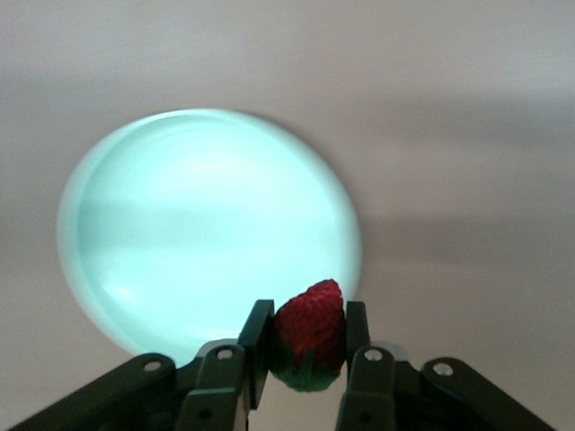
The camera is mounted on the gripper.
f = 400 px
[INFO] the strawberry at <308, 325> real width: 2.5cm.
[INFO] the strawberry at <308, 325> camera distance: 13.7cm.
